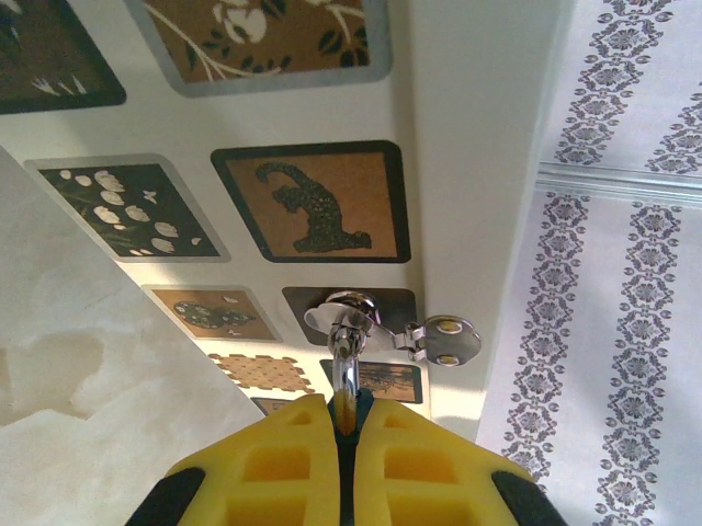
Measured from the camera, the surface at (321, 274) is 85 mm away.
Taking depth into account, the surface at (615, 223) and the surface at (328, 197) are 797 mm apart.
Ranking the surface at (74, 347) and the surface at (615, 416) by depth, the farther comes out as the surface at (615, 416).
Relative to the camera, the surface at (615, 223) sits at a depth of 716 mm.
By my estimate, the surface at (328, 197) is 67 mm from the camera.
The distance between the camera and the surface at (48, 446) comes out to 127 mm.
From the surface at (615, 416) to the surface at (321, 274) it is 715 mm.
